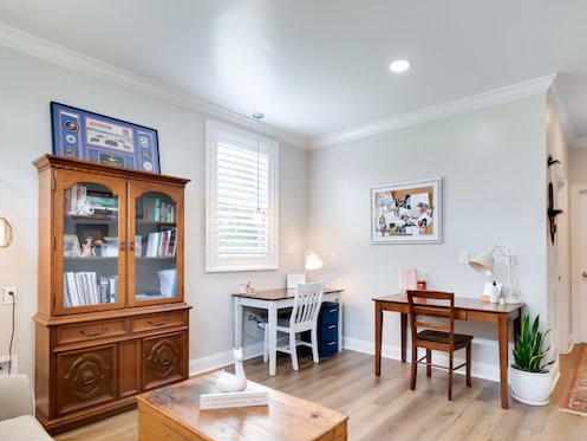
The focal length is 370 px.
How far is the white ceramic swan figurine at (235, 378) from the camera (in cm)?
177.0
